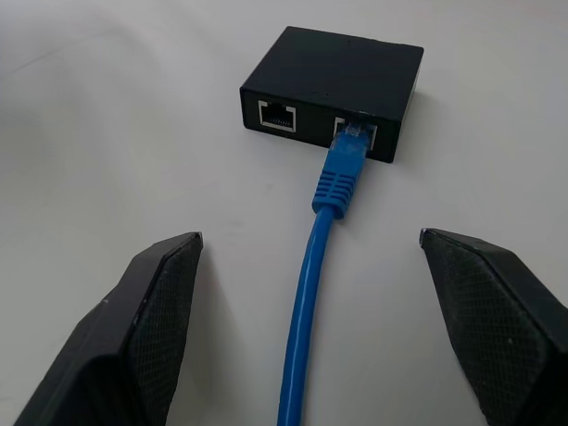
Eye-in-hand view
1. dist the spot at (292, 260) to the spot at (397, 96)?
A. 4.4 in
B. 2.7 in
B
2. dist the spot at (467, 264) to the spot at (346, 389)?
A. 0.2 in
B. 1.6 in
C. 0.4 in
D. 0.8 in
B
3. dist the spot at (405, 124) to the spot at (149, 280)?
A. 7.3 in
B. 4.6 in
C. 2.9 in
B
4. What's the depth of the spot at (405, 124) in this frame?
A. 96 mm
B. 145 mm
B
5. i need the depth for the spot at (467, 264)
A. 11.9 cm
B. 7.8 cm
B
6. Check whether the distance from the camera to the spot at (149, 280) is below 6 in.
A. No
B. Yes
B
